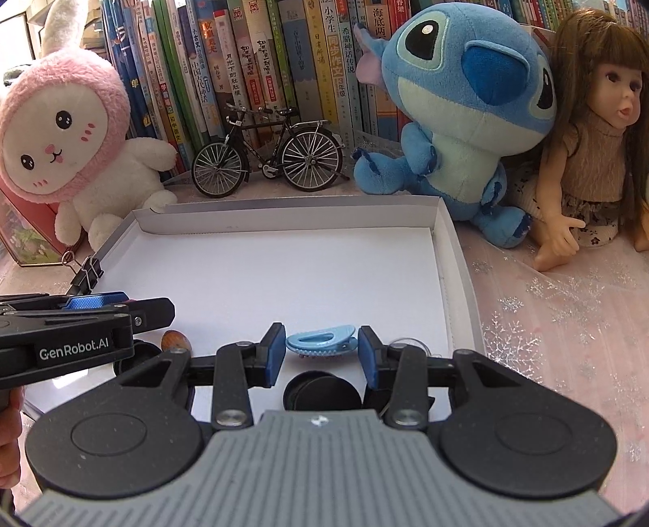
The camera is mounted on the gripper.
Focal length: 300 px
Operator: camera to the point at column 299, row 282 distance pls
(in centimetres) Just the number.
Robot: 21.4
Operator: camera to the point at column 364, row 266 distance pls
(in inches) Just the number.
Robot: 8.5
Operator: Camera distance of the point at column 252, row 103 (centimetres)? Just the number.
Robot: 31.7
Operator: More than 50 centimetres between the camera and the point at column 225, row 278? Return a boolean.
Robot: false
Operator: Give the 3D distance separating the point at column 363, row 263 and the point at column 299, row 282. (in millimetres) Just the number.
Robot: 48
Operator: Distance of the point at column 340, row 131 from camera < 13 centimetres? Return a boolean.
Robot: false
